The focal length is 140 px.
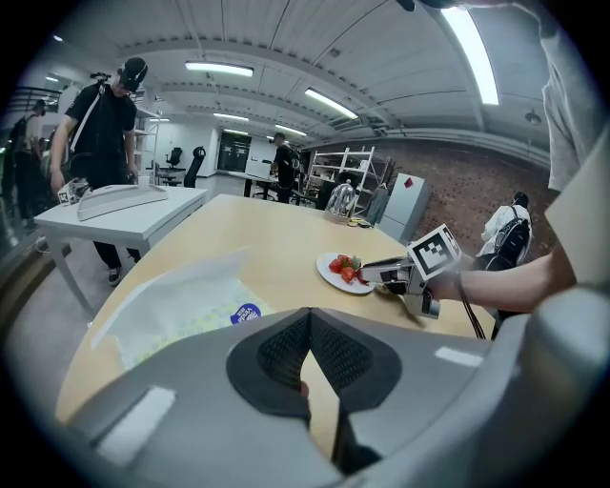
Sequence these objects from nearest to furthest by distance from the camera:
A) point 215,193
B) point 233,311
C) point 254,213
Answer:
point 233,311 < point 254,213 < point 215,193

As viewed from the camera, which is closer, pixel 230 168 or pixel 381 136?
pixel 381 136

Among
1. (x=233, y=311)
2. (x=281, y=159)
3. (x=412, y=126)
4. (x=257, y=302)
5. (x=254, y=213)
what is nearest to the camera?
(x=233, y=311)

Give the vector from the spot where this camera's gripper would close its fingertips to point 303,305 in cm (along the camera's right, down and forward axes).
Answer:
(-1.3, 5.6, 11.8)

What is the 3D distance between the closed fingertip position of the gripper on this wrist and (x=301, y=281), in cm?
17.5

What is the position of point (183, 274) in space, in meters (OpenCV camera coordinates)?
(-0.087, 0.025, 0.082)

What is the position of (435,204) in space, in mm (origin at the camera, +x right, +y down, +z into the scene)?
(2398, -668, 2120)

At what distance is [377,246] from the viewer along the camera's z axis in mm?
602

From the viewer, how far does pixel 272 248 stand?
367 mm

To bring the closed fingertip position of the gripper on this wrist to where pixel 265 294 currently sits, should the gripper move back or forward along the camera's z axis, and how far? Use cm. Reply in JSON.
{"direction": "forward", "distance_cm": 11.8}

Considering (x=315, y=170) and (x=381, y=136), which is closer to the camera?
(x=381, y=136)

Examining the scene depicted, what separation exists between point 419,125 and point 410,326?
396.0 centimetres

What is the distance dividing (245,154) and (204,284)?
21.815ft

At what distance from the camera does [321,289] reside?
0.901ft

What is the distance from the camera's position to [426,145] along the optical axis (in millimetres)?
2101

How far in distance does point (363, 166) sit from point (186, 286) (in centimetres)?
368.4

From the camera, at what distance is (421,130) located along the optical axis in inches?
71.71

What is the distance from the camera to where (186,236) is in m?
0.300

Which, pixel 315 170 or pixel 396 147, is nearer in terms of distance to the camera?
pixel 396 147

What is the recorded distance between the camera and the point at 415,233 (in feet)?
8.132

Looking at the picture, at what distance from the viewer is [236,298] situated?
0.111m

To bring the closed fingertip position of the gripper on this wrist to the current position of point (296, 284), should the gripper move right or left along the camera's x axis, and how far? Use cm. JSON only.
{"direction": "left", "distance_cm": 2.7}

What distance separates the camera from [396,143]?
267.9 cm

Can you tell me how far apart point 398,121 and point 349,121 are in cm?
124.4

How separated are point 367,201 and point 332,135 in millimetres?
3031

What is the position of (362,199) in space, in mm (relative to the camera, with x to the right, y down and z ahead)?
(1514, -1098, 3672)

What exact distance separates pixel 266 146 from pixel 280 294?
20.691 feet
